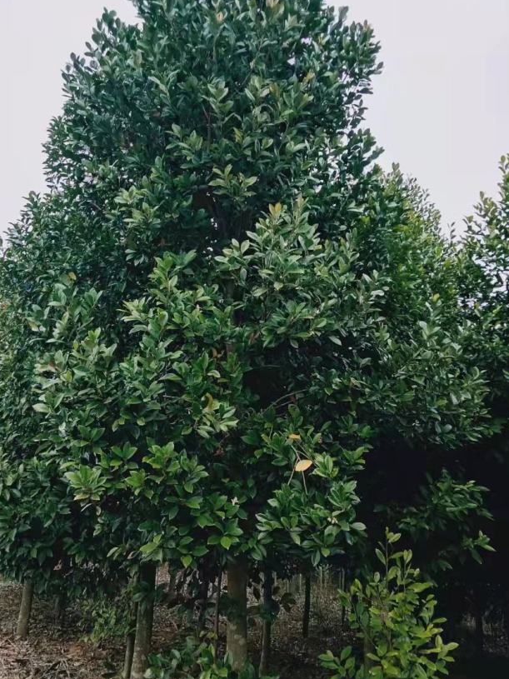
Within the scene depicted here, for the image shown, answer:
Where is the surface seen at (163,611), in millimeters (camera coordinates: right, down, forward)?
(-1979, 5875, 11623)

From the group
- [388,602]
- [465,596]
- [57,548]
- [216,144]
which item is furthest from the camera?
[465,596]

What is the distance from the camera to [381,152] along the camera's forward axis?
506cm

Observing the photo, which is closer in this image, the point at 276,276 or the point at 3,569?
the point at 276,276

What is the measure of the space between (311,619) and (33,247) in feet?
35.3

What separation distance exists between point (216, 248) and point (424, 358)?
2.14m

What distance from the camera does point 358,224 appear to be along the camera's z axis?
515 centimetres

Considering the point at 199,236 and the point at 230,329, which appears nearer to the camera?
the point at 230,329

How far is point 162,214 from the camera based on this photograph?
4.52 metres

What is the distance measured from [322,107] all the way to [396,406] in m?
2.82

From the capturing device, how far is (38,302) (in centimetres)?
559

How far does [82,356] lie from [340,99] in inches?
137

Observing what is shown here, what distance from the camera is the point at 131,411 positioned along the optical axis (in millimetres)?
3984

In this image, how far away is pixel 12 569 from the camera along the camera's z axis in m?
5.92

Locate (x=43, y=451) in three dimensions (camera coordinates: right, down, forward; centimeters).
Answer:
(-201, 107, 500)

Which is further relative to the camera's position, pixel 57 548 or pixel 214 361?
pixel 57 548

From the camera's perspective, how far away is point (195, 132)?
453cm

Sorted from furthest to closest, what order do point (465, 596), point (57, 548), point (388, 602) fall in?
point (465, 596) > point (57, 548) > point (388, 602)

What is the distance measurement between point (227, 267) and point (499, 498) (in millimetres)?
4775

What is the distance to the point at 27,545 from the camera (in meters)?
5.41

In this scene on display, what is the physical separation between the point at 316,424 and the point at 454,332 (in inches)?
96.4

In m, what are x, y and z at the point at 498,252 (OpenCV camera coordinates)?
(2.88, -1.03, 6.42)

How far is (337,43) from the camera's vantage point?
5.07 meters
